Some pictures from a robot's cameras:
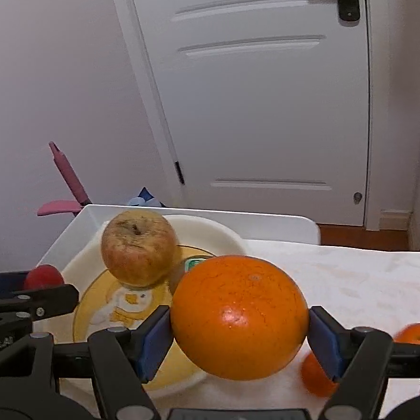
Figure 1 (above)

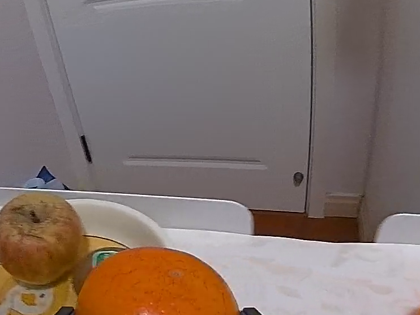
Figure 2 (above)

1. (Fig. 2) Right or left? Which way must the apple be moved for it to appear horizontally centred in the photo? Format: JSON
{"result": "right"}
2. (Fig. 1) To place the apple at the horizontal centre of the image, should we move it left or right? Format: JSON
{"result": "right"}
